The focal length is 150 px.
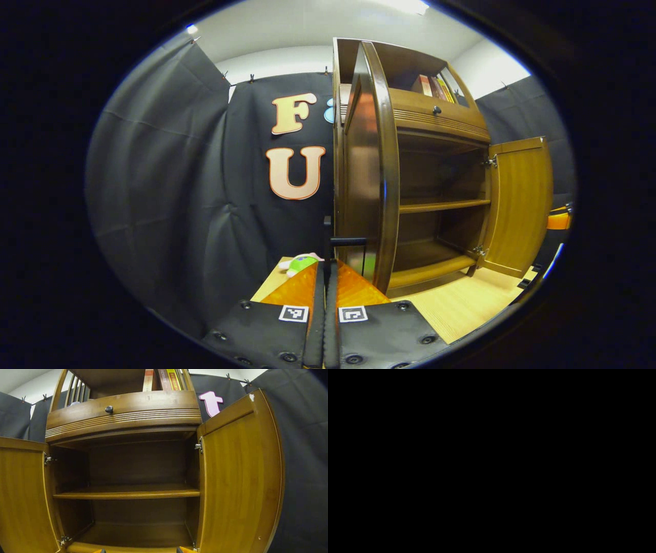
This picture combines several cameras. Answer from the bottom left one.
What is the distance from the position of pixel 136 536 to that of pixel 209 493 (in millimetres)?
508

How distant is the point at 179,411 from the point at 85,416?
1.073 ft

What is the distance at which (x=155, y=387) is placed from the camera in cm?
67.1

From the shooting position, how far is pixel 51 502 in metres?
0.433

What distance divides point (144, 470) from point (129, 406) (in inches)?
19.16

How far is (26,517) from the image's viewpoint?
289mm

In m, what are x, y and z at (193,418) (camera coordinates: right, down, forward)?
(0.098, -0.160, 0.458)

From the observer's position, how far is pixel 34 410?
1.052 m

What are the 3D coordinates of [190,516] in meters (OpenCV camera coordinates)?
(0.143, 0.299, 0.666)

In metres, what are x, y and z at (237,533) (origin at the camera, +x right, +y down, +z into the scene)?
(0.161, 0.156, 0.239)

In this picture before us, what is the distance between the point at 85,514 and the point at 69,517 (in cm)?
18.0

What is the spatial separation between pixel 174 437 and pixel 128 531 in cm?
63.1

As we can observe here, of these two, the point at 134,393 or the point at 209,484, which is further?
the point at 134,393

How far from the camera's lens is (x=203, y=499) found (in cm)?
42.9

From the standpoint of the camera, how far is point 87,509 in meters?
0.762

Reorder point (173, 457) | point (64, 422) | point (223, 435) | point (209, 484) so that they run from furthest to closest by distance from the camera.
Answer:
point (173, 457) > point (64, 422) > point (209, 484) > point (223, 435)

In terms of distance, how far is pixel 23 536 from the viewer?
24.2 centimetres

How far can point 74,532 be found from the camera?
21.84 inches

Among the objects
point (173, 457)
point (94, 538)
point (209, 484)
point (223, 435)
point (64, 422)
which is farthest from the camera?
point (173, 457)

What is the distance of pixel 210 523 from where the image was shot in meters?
0.374

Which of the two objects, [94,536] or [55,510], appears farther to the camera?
[94,536]

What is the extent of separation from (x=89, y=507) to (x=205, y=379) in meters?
1.498

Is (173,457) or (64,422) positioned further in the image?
(173,457)
